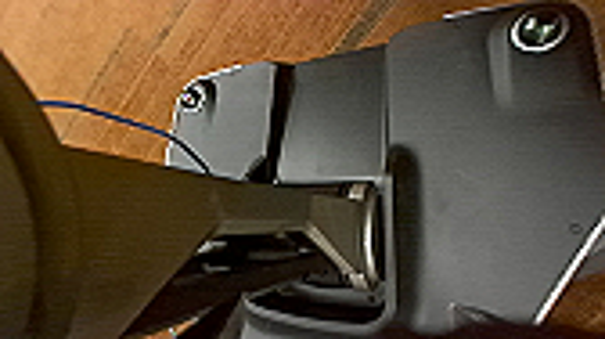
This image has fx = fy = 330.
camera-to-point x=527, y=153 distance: 366 mm
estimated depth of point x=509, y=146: 374 mm
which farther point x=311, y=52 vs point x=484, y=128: point x=311, y=52
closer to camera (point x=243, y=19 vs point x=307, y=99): point x=307, y=99
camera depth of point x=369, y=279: 330 mm
